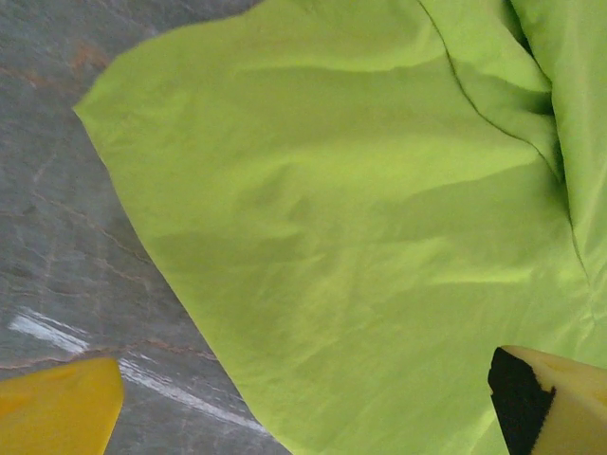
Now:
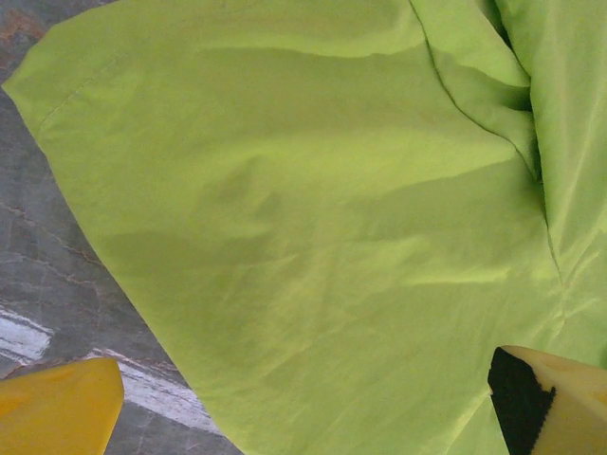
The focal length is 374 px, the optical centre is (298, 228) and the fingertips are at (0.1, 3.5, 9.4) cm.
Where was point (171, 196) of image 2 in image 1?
[213, 201]
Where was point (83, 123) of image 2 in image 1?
[139, 138]
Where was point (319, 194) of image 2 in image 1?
[345, 198]
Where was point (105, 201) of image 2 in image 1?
[156, 206]
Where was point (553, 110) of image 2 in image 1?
[575, 113]
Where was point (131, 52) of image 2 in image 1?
[179, 76]
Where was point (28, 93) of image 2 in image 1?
[94, 114]
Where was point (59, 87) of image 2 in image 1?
[119, 108]
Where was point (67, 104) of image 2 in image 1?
[126, 122]
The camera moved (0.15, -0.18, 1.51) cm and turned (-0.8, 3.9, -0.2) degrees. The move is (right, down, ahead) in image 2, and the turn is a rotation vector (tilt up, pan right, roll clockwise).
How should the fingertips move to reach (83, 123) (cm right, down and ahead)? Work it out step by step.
Match in image 1: (139, 138)
Lens distortion: small
Corrected for the turn = (139, 138) rotated by (0.8, -3.9, 0.2) degrees = (108, 129)
Shift in x = 108 - 83 = 25 px
Pixels from centre = 108 - 298 = -190 px
Depth = (focal length · move right - pixels from centre · move ahead) / shift = (374 · 0.15 - (-190) · 1.51) / 25 = (56.1 - (-286.9)) / 25 = 343 / 25 = 13.7 cm
Right of the camera = (x - centre x) · depth / focal length = (83 - 298) · 13.7 / 374 = -7.9 cm
Down from the camera = (y - centre y) · depth / focal length = (123 - 228) · 13.7 / 374 = -3.8 cm
From the fingertips = (right, down, depth) - fingertips = (-7.9, -3.8, 13.7) - (0.1, 3.5, 9.4) = (-8.0, -7.3, 4.3) cm
Between the fingers? no
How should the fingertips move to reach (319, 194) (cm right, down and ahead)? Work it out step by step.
Match in image 1: (345, 198)
Lens distortion: small
Corrected for the turn = (345, 198) rotated by (0.8, -3.9, 0.2) degrees = (319, 193)
Shift in y = 193 - 194 = -1 px, too small to triangulate
Depth by eye ≈ 18.9 cm
Right of the camera = (x - centre x) · depth / focal length = (319 - 298) · 18.9 / 374 = 1.1 cm
Down from the camera = (y - centre y) · depth / focal length = (194 - 228) · 18.9 / 374 = -1.7 cm
From the fingertips = (right, down, depth) - fingertips = (1.1, -1.7, 18.9) - (0.1, 3.5, 9.4) = (1.0, -5.2, 9.5) cm
Between the fingers? no
